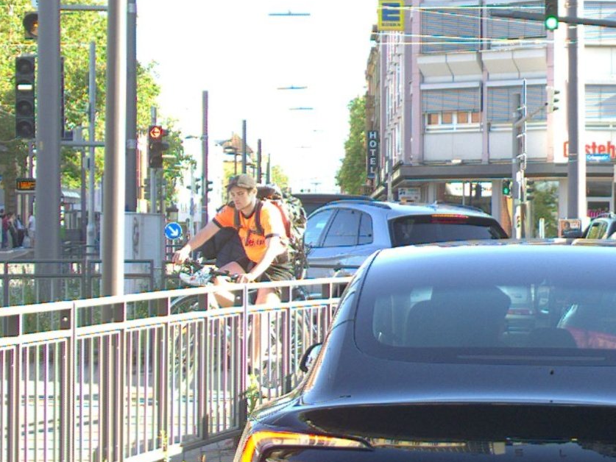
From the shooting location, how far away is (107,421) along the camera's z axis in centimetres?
1210

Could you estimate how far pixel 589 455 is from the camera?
6.35 meters

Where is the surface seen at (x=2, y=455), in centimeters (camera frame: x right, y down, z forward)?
(-129, 95, 1076)

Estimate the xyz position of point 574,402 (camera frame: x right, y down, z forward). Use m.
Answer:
(0.68, 0.43, 6.37)

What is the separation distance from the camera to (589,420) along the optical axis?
638 centimetres

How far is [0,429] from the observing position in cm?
1072

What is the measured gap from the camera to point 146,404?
12.7 meters

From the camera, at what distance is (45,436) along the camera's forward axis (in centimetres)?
1137

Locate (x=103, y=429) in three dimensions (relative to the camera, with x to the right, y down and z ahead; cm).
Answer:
(-97, 94, 1207)

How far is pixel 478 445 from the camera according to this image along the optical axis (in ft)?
20.8

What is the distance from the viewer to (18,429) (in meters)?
10.9

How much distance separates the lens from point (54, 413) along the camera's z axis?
11.3m
